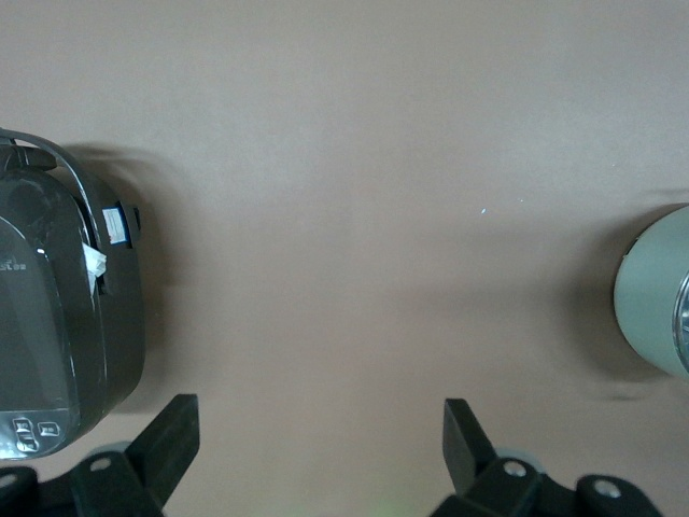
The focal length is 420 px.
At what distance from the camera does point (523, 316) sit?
24.46 inches

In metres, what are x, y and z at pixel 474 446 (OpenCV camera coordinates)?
(0.036, 0.053, 0.119)

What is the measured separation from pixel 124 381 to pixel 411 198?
468mm

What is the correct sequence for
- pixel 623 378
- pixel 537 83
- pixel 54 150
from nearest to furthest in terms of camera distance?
pixel 54 150 → pixel 537 83 → pixel 623 378

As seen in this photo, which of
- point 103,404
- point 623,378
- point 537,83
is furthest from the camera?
point 623,378

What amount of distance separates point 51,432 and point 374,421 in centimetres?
42.8

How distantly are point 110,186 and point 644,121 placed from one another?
29.05 inches

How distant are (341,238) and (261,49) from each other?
284 millimetres

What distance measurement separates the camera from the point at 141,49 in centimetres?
57.4

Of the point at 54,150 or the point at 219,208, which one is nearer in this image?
the point at 54,150

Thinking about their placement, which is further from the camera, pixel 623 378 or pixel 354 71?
pixel 623 378

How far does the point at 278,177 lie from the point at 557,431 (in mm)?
581

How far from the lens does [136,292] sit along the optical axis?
0.571 metres

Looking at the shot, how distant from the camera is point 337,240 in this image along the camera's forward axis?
2.004 feet

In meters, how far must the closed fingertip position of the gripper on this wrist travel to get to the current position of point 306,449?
0.564

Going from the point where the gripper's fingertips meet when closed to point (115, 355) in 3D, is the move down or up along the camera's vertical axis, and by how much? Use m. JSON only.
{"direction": "down", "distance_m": 0.055}

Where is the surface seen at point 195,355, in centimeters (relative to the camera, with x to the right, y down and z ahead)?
(-23.8, 14.5, 65.0)

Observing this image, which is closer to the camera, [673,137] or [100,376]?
[100,376]

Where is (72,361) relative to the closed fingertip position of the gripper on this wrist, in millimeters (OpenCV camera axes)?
(-297, 48, 298)

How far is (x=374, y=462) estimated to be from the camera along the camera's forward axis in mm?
672

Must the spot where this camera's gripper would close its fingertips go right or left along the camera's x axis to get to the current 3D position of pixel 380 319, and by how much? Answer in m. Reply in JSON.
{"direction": "right", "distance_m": 0.059}

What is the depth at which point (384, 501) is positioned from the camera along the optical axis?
0.683 m

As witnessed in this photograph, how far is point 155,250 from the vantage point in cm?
62.3

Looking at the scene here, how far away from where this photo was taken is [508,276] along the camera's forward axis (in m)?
0.612

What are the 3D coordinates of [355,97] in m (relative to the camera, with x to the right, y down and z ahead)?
(0.011, -0.229, 0.577)

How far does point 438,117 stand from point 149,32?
0.417m

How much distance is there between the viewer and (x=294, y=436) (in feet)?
2.193
